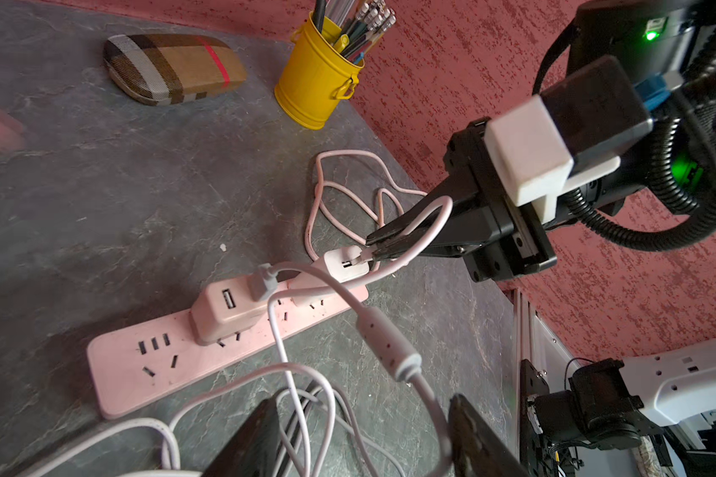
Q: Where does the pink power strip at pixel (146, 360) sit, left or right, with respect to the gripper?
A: Left
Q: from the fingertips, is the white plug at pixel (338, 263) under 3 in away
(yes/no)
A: No
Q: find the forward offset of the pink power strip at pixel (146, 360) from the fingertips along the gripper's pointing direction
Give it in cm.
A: About 6.3 cm
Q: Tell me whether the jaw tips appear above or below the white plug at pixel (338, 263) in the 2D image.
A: Below
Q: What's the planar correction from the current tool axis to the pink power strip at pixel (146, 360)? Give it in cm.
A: 13.1 cm to the left and 4.7 cm down
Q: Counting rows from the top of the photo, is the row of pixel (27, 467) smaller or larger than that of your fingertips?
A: Larger
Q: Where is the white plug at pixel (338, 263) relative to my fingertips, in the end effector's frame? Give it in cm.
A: 1.9 cm to the left, 2.6 cm down and 13.8 cm forward
